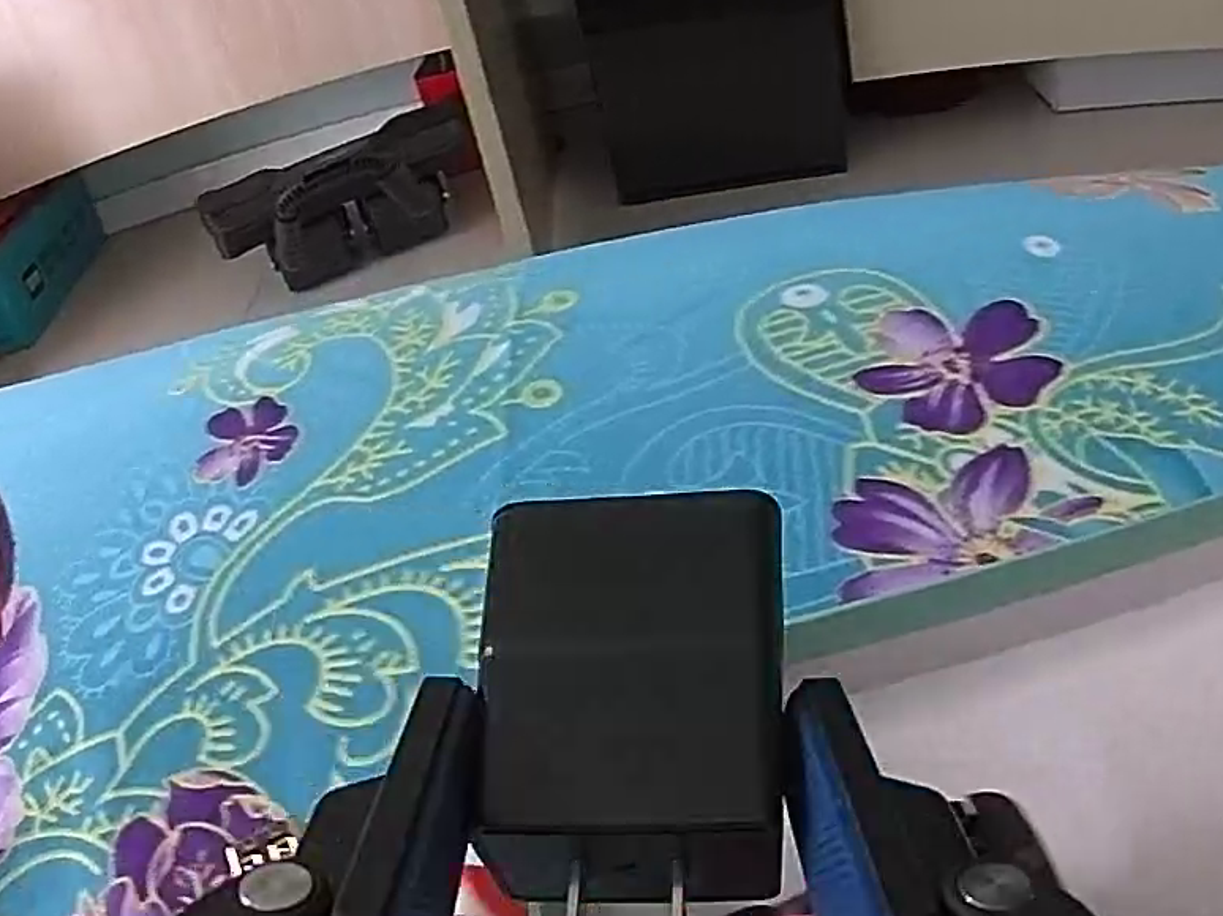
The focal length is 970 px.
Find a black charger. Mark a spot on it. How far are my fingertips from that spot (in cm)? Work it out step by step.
Where the fingertips would meet: pixel (629, 724), depth ≈ 12.9 cm
Black charger: pixel (629, 665), depth ≈ 11.6 cm
Forward = object depth - fingertip depth = 11.6 - 12.9 = -1.3 cm
Right of the fingertips ≈ 0.0 cm
Down from the fingertips ≈ -1.1 cm
Straight-line distance = √(forward² + right² + down²) = √((-1.3)² + 0.0² + (-1.1)²) = 1.7 cm
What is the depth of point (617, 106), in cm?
119.5
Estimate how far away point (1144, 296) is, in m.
0.30
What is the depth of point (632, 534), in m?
0.13
